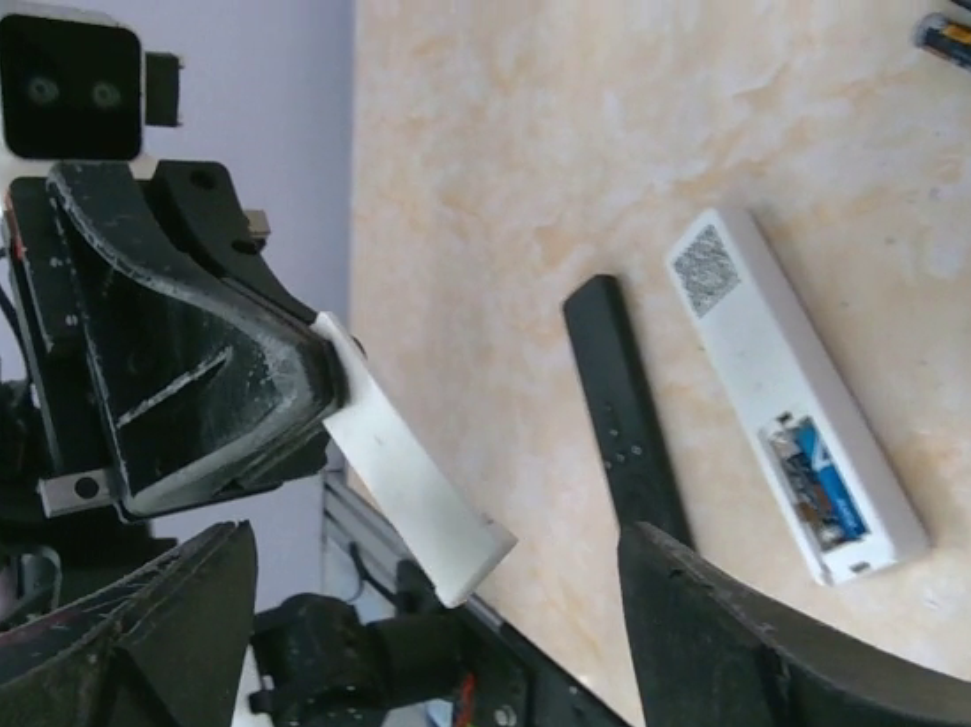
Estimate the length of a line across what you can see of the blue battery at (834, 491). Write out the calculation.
Real span ~ 4.4 cm
Edge pixels: (799, 421), (858, 538)
Span in the image = sqrt((858 - 799)**2 + (538 - 421)**2) = 131 px
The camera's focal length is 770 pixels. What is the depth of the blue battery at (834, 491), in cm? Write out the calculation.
Depth = focal length * real span / span in the image = 770 * 4.4 / 131 = 25.9 cm
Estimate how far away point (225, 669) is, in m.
0.126
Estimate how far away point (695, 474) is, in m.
0.347
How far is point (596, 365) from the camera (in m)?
0.385
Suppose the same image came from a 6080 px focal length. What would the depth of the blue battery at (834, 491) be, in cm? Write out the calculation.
Depth = focal length * real span / span in the image = 6080 * 4.4 / 131 = 204.2 cm
